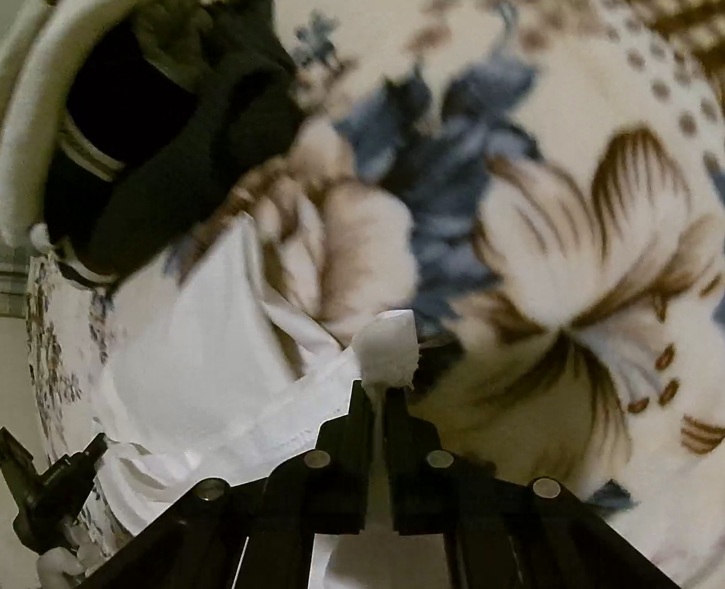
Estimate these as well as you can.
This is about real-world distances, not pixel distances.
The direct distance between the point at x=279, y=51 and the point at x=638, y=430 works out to 31.6 cm.
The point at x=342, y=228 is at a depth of 16.8 cm.
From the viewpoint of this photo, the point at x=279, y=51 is 20.9 cm away.
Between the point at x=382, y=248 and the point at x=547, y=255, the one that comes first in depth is the point at x=547, y=255.
